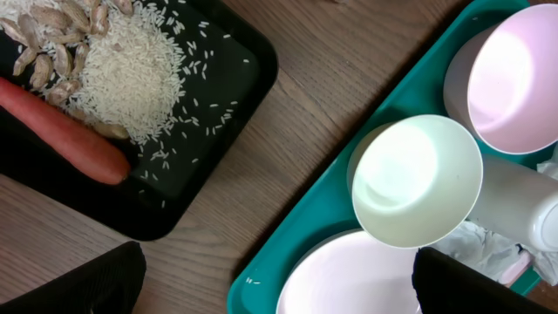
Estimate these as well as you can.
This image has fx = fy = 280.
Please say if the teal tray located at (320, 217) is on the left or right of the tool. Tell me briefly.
Compared with the jaws, the teal tray located at (320, 217) is off to the right.
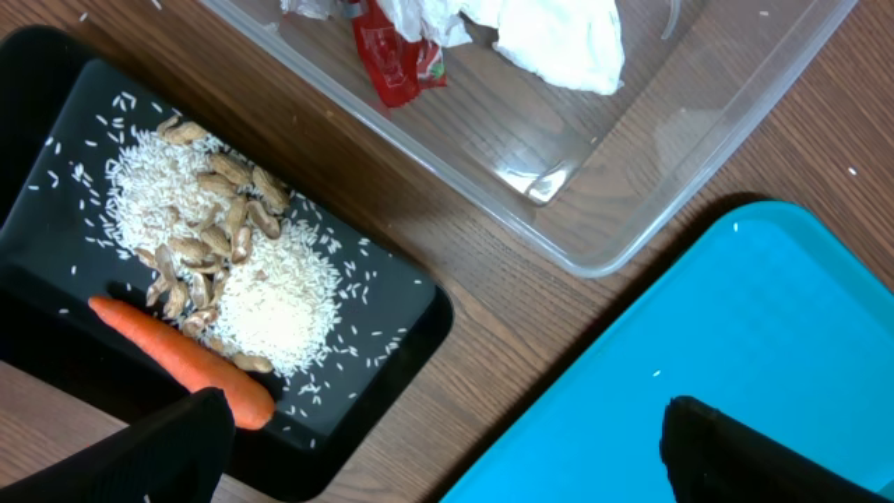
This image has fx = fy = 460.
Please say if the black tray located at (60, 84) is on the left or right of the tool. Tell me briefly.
Compared with the jaws, the black tray located at (60, 84) is off to the left.
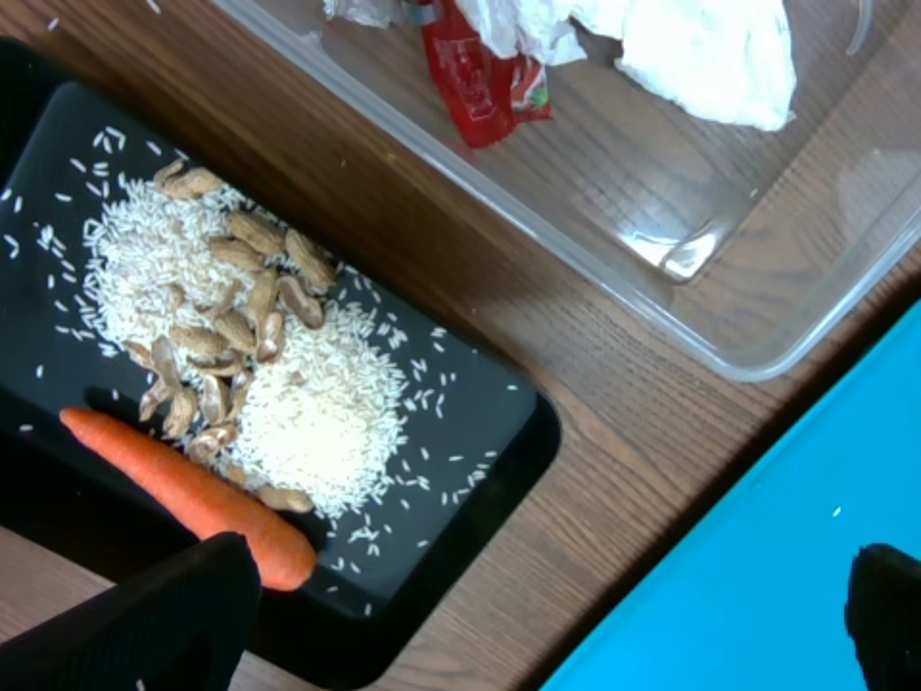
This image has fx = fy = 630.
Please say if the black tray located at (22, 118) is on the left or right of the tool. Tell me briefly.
Compared with the jaws, the black tray located at (22, 118) is off to the left.
